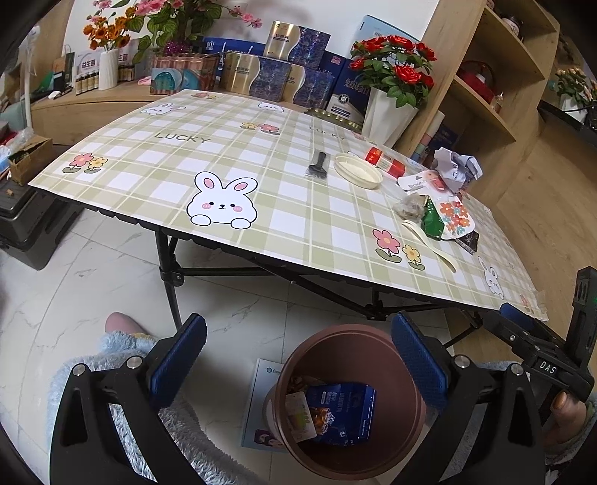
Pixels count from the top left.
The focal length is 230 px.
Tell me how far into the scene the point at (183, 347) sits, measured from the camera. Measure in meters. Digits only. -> 0.079
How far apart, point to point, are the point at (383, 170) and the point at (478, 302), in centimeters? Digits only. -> 32.5
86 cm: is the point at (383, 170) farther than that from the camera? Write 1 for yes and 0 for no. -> 0
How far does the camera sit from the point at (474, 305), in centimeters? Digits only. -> 24.8
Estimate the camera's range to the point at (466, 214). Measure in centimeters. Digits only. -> 35.1
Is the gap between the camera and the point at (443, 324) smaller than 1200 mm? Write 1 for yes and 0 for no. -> 1
